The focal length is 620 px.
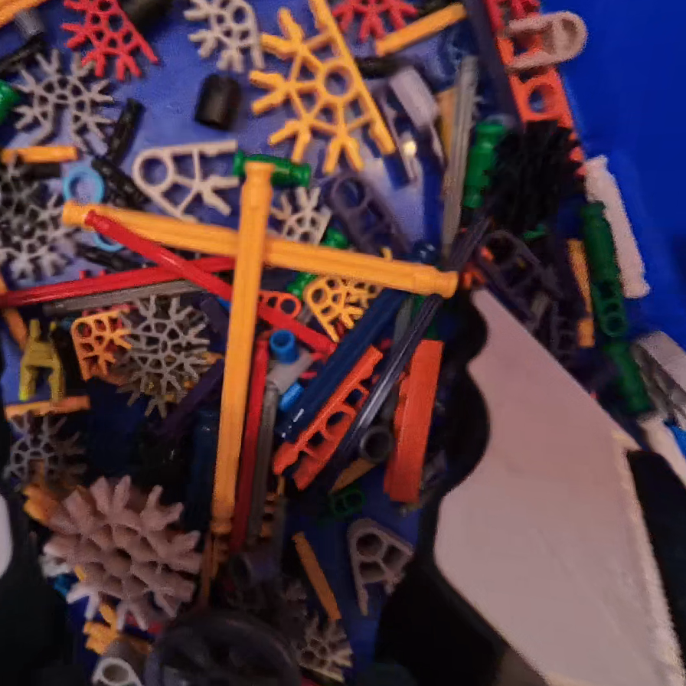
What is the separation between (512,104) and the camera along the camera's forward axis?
143 millimetres

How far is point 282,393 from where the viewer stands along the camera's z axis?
138 millimetres

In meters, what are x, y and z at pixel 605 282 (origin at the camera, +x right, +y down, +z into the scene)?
(0.057, -0.014, 0.155)

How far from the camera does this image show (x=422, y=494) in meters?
0.16

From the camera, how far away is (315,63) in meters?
0.14

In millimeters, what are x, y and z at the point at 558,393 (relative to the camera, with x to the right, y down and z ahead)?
(32, 8, 104)

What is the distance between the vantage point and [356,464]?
0.14 m

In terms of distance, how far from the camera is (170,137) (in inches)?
5.34

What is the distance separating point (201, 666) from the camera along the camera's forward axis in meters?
0.14

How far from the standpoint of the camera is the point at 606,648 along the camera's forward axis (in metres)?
0.07

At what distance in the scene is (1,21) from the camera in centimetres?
12.1
